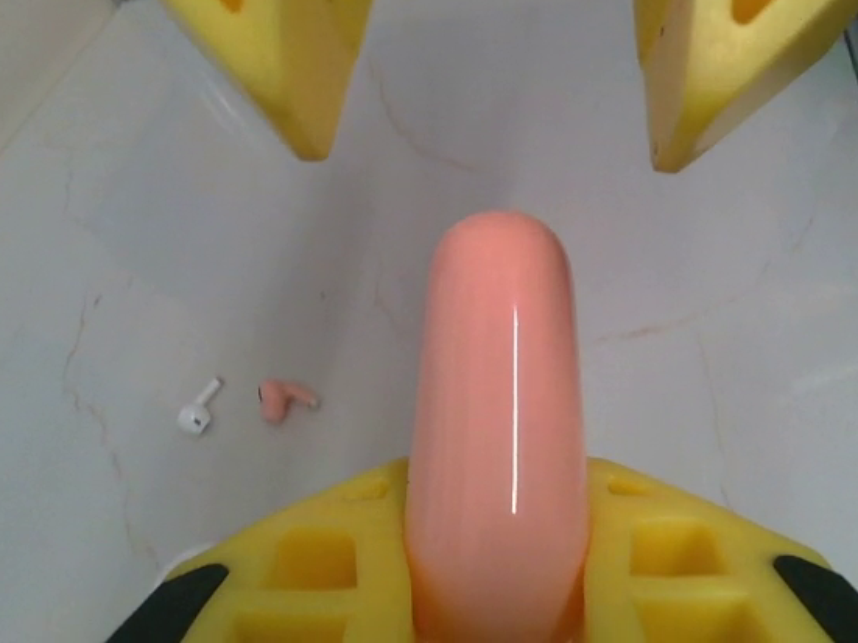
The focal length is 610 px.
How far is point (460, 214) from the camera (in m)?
0.367
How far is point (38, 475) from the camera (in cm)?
33.7
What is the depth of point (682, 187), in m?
0.334
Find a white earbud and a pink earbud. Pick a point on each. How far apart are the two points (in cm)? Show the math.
White earbud: pixel (196, 411), depth: about 32.3 cm
Pink earbud: pixel (284, 394), depth: about 31.6 cm
Offset in the image plane: about 5.0 cm
Depth offset = 32.3 - 31.6 = 0.7 cm
Distance = sqrt(offset in the image plane^2 + depth offset^2) = sqrt(5.0^2 + 0.7^2) = 5.0 cm
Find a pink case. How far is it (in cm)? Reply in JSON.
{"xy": [499, 411], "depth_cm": 6.4}
